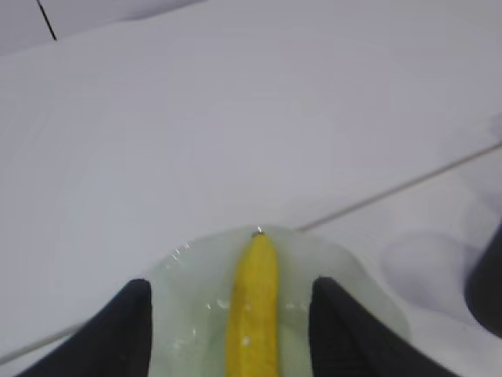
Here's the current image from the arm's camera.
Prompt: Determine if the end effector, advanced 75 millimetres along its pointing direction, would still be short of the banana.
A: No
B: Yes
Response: B

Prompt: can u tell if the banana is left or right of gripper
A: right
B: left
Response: A

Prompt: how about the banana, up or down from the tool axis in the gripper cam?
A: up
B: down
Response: B

